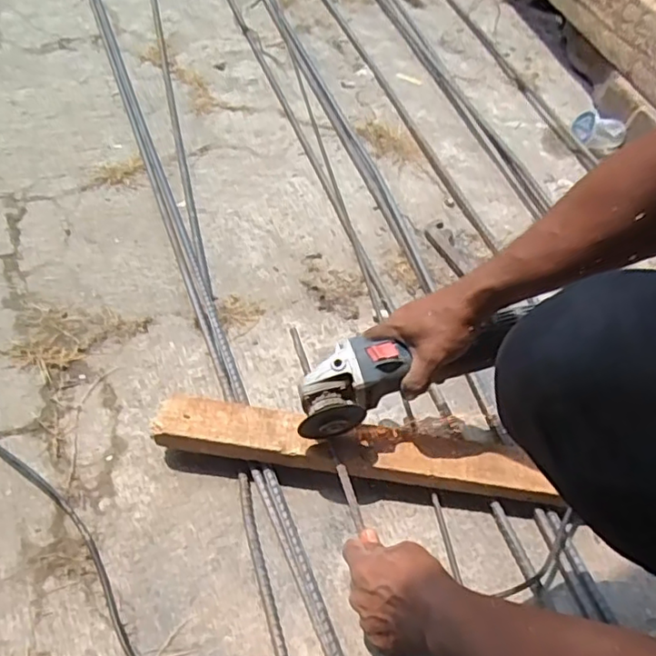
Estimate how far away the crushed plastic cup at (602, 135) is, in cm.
116.9
